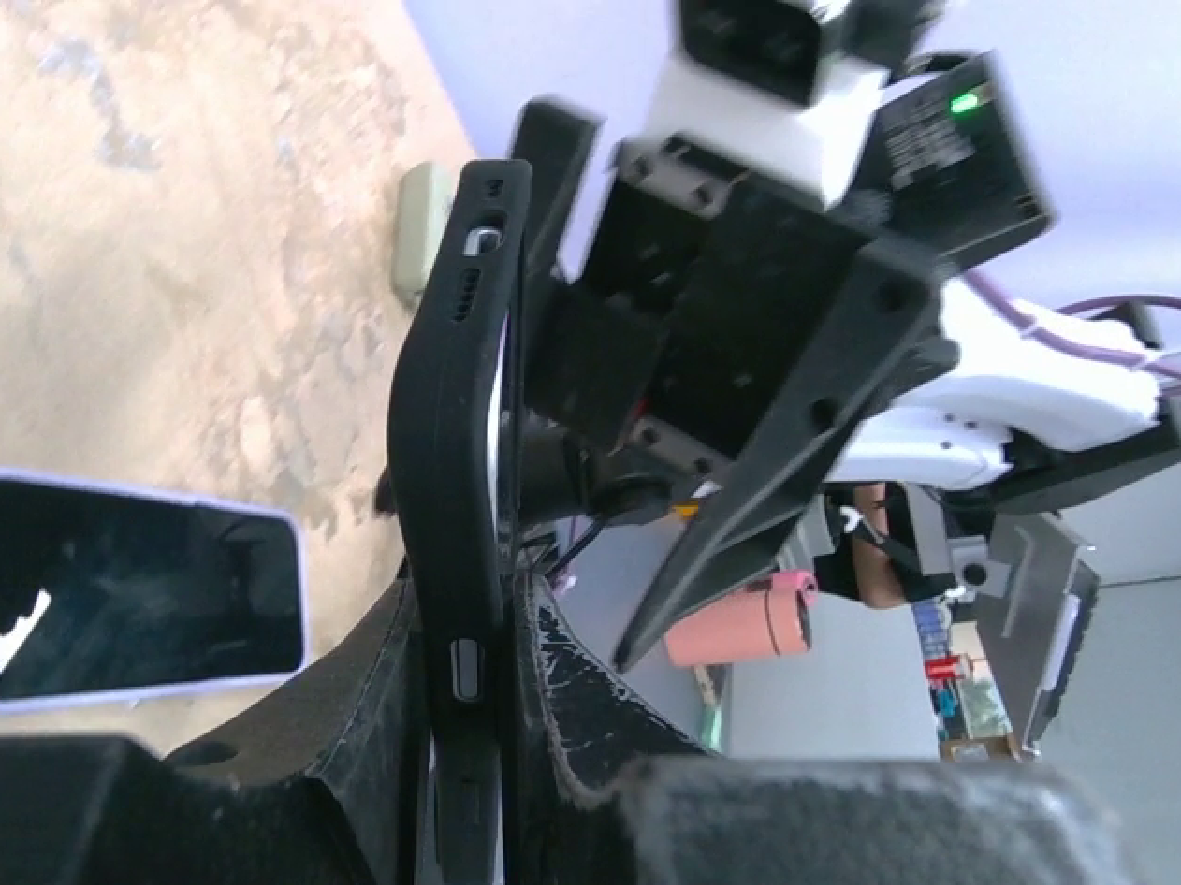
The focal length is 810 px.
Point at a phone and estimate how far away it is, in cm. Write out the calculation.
Location: (120, 588)
Edges: (121, 485), (121, 700)
Apparent size = 700 - 485 = 215 px
Physical size ~ 7.5 cm
Depth = focal length * physical size / apparent size = 810 * 7.5 / 215 = 28.3 cm
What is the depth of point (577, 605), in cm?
64.3
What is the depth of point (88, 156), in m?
0.32
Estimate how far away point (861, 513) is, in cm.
143.3
